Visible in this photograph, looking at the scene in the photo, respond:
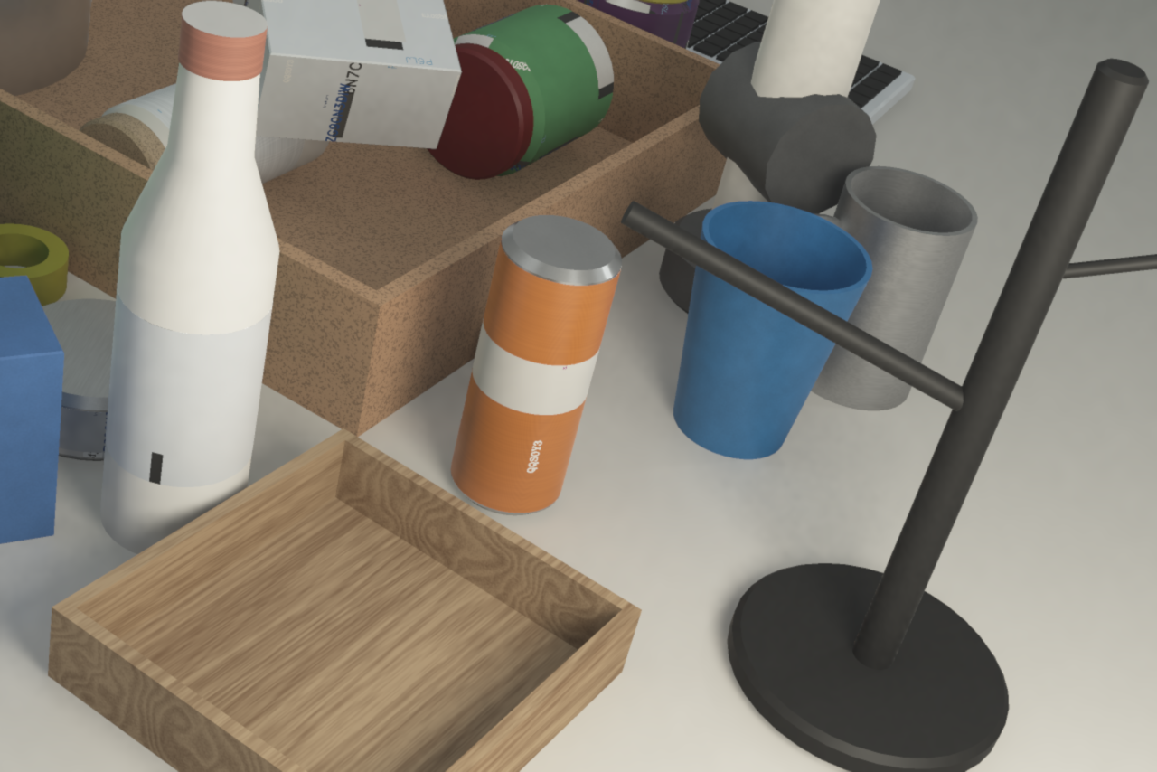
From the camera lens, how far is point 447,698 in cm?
67.3

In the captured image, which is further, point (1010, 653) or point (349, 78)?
point (349, 78)

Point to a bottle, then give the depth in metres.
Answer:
(192,295), 0.634 metres

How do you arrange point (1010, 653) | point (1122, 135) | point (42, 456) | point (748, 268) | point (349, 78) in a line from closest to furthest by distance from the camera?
point (1122, 135)
point (748, 268)
point (42, 456)
point (1010, 653)
point (349, 78)

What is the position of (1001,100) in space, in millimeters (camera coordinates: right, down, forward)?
(335, -226, 1340)

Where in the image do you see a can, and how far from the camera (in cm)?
(534, 362), 72.8 cm

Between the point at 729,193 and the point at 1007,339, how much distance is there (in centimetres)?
32.8

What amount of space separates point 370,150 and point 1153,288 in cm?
52.2

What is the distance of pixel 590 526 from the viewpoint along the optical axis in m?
0.787

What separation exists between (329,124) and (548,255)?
0.832 ft

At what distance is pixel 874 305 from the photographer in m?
0.885

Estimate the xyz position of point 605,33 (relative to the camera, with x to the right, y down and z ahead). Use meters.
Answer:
(0.017, -0.229, 1.103)

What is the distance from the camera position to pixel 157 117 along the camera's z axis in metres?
0.872

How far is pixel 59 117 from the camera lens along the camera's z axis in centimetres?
98.6

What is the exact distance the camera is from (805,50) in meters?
0.880

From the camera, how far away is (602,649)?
67.1 cm

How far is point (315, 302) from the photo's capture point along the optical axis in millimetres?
783

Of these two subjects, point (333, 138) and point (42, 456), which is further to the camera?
point (333, 138)

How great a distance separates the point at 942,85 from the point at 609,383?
22.71 inches
